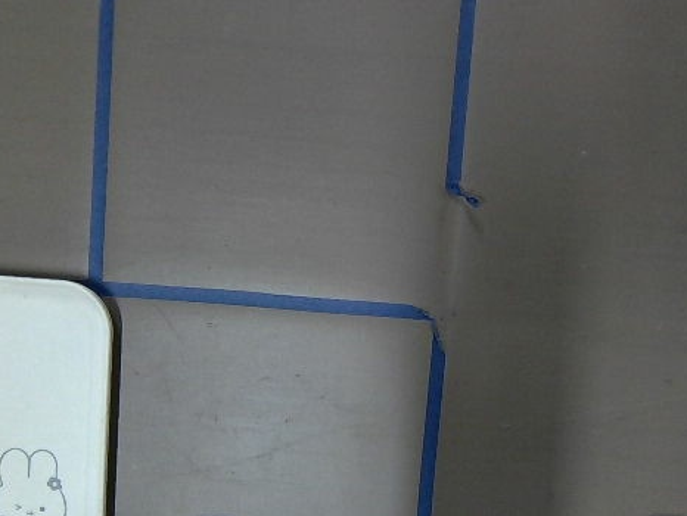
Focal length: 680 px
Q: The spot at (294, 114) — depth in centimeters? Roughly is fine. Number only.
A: 47
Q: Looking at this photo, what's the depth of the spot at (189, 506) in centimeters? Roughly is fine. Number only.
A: 49
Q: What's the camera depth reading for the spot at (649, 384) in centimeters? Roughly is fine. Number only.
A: 46
